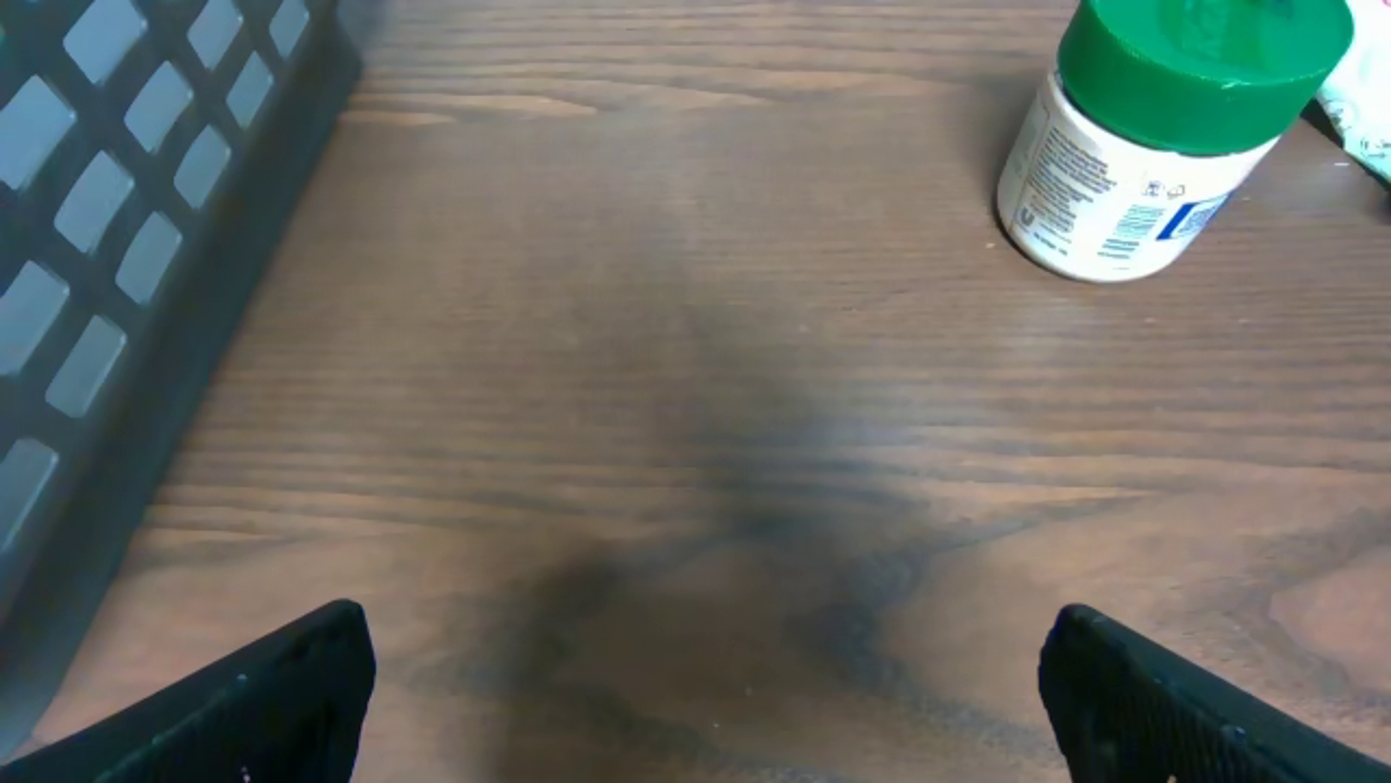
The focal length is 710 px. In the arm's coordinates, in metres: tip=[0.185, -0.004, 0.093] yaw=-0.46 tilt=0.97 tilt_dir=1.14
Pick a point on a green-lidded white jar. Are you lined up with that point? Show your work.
Green-lidded white jar: pixel (1155, 131)
Going straight down, the gripper lands at: (710, 715)
Offset right in the image: about 0.122 m
Offset up in the image: about 0.140 m
Image right, in the arm's axes = (cos(yaw), sin(yaw)) = (cos(-0.46), sin(-0.46)) = (0.896, -0.444)
Image up, in the arm's axes = (-sin(yaw), cos(yaw)) = (0.444, 0.896)
Move = offset right * image right + offset up * image up = 0.122 * (0.896, -0.444) + 0.140 * (0.444, 0.896) = (0.171, 0.071) m
Goal = tip + move = (0.185, -0.004) + (0.171, 0.071) = (0.356, 0.067) m
Length of the move = sqrt(0.171^2 + 0.071^2) = 0.185 m
Lined up (within 0.02 m)? 0.185 >= 0.02, so no
